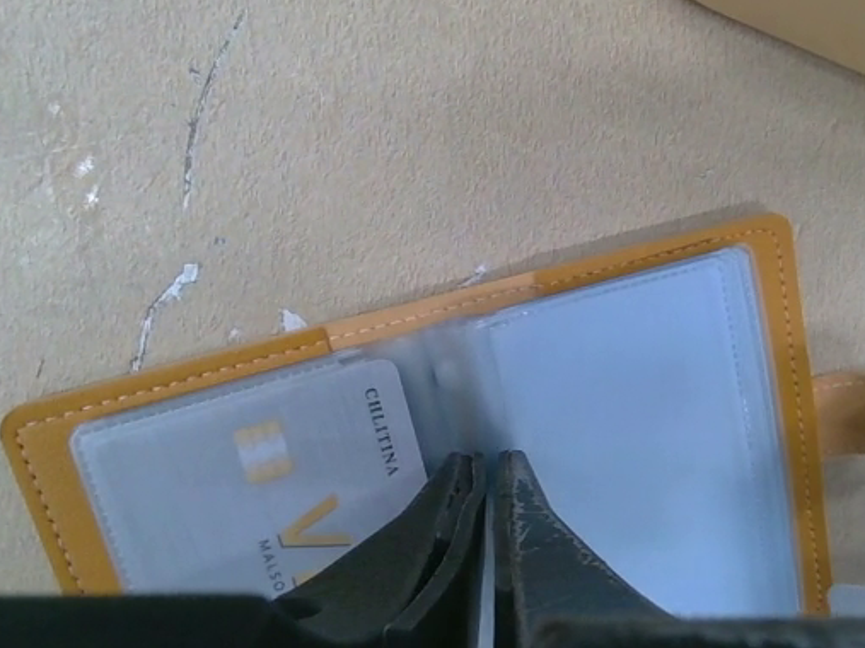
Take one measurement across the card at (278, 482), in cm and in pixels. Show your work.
Real span: about 6.0 cm
Endpoints: (101, 530), (417, 445)
Span in pixels = sqrt((417 - 101)^2 + (530 - 445)^2) = 327 px
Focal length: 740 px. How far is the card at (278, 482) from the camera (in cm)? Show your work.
Depth = focal length * real span / span in pixels = 740 * 6.0 / 327 = 13.6 cm
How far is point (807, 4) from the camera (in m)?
0.128
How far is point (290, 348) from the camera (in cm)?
14.1
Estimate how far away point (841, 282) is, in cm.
17.3
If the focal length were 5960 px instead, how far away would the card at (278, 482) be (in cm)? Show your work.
Depth = focal length * real span / span in pixels = 5960 * 6.0 / 327 = 109.4 cm
